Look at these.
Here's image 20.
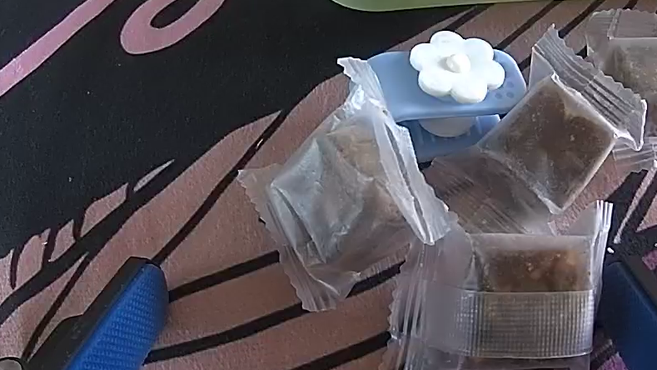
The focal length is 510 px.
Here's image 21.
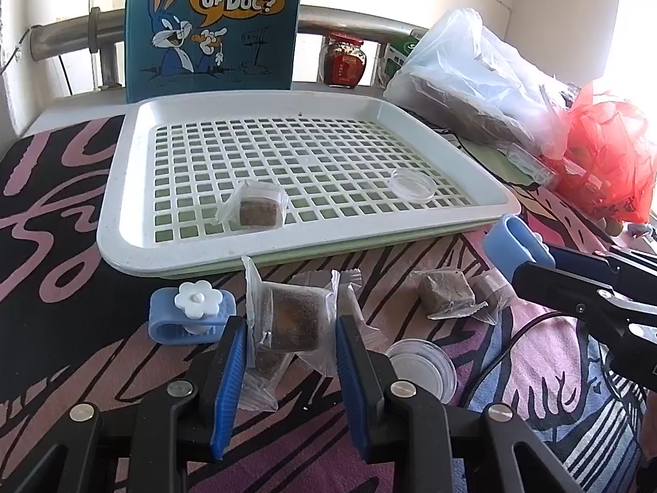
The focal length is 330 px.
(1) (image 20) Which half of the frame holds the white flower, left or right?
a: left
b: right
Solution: b
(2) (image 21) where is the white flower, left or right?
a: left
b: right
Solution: a
